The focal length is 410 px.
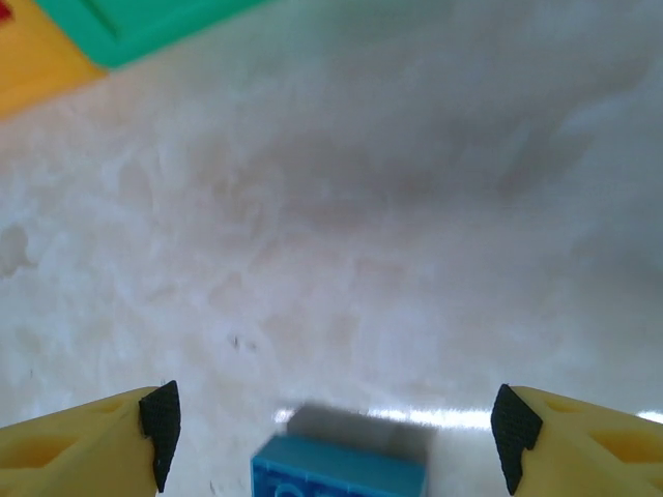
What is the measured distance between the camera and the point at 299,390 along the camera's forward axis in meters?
0.170

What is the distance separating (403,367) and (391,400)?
15 mm

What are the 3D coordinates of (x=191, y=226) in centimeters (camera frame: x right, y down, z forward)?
(-6.2, -1.2, 18.1)

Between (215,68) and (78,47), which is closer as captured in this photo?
(78,47)

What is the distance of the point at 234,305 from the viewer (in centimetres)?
17.7

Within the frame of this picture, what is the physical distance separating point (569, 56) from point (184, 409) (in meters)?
0.209

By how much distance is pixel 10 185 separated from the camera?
225 millimetres

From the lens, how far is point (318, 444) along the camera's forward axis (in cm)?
16.4

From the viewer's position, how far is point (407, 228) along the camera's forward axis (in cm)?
14.4

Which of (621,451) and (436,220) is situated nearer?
(621,451)

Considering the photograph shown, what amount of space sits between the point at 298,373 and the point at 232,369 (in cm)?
3.3

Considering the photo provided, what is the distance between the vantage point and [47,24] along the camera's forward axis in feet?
0.443

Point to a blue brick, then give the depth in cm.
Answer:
[337,472], 14.7 cm

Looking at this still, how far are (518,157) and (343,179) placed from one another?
5.9 cm

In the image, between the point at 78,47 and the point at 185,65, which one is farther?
the point at 185,65

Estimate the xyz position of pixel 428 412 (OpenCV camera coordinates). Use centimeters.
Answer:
(3.6, 5.9, 15.0)

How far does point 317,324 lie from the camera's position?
0.533 ft

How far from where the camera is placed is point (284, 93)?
6.13 inches
